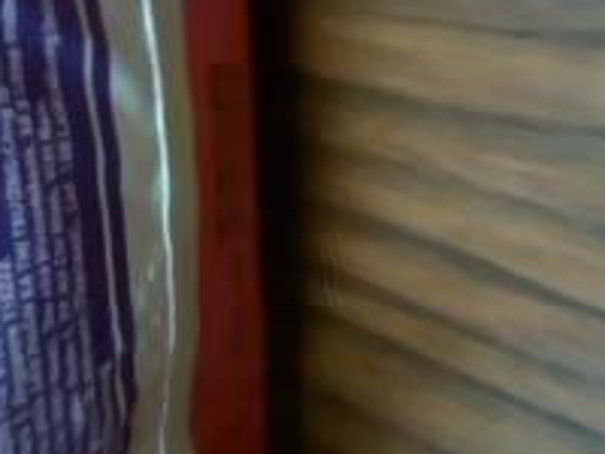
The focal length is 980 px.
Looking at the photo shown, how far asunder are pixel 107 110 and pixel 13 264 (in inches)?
0.61

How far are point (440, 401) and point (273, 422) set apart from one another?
0.024 meters

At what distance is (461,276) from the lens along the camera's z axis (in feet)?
0.352

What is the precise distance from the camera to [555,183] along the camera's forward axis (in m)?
0.100

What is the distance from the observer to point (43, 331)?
0.276 feet

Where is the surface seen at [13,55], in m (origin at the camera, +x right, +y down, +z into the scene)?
(-0.023, -0.014, 0.077)

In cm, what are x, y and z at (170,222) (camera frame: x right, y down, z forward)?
(-1.2, 0.0, 9.1)

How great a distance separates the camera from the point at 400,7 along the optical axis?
0.104 metres

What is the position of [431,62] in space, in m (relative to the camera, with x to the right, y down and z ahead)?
(0.012, -0.017, 0.104)

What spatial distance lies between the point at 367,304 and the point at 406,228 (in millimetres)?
11

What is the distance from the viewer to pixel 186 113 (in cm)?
9.1

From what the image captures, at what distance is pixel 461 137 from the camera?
104mm

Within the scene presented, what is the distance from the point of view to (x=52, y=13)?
0.078 metres

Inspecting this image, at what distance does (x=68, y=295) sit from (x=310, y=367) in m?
0.044

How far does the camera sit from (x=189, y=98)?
0.298 feet

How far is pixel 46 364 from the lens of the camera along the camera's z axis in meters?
0.085
